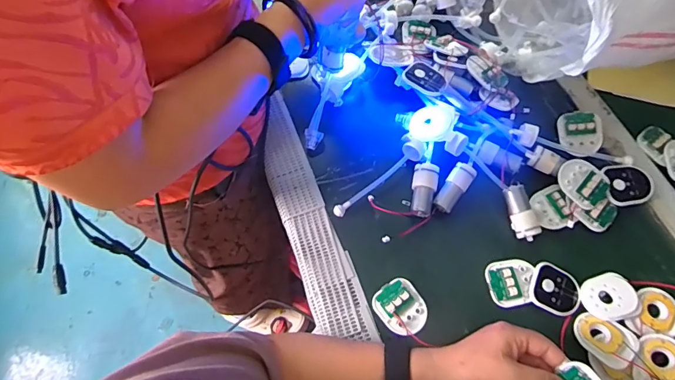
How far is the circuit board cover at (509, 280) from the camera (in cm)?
47.9
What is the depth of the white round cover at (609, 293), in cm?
46.4
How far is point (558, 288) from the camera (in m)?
0.465
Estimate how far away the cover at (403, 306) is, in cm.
47.3
